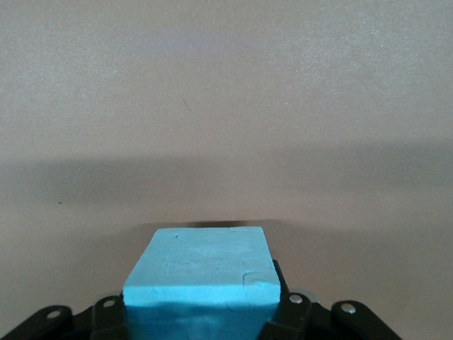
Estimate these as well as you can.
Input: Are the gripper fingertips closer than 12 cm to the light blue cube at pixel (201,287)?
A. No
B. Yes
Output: B
